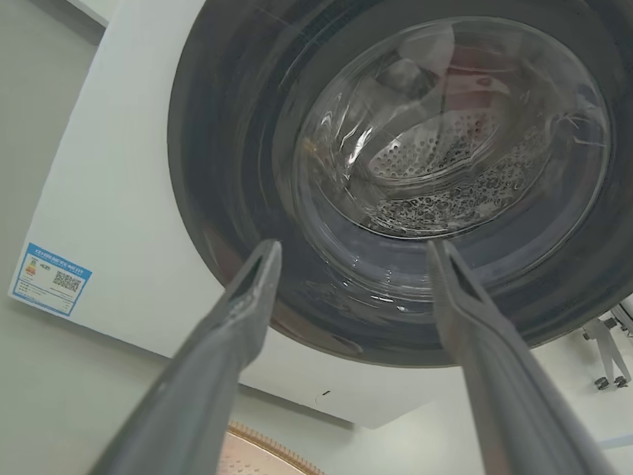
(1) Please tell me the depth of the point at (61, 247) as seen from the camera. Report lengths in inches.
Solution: 17.7 inches
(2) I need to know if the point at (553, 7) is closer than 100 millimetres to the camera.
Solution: no
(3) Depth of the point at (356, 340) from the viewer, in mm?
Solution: 451 millimetres
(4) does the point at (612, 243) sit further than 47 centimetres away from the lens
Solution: no
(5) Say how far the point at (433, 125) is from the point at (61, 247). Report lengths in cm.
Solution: 43.5 centimetres
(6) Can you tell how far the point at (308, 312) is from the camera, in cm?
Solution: 42.9 centimetres
